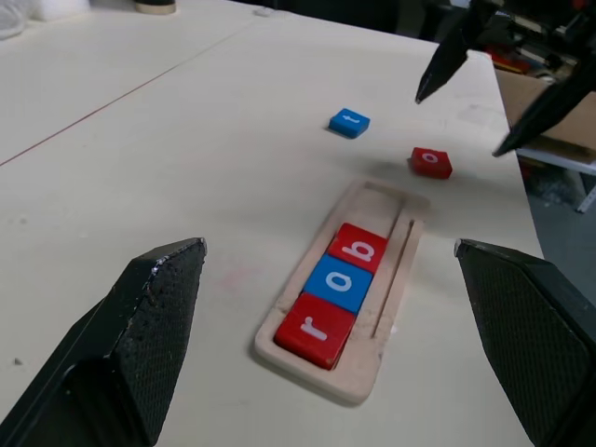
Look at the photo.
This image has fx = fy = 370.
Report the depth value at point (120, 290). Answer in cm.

7 centimeters.

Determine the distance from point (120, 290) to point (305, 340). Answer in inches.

5 inches.

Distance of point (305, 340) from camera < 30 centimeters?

Yes.

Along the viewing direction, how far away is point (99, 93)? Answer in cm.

35 centimeters.

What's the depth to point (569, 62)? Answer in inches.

9 inches.

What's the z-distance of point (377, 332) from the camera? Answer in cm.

19 centimeters.

